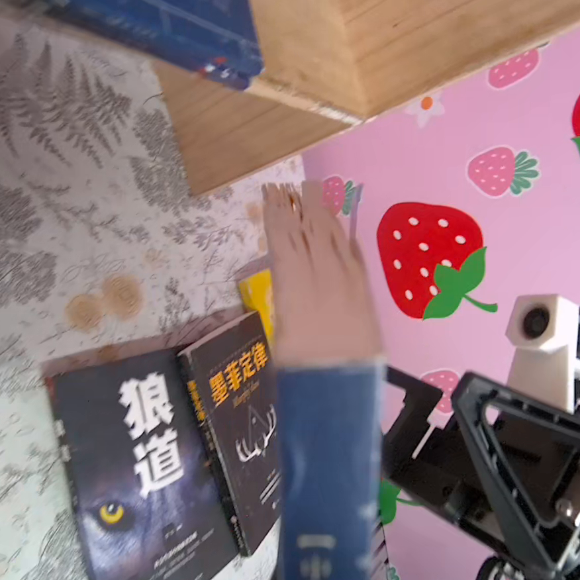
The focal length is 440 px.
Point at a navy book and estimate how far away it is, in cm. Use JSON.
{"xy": [155, 538], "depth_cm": 37.0}
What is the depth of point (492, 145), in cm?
62.7
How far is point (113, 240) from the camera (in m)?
0.394
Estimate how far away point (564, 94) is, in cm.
58.1
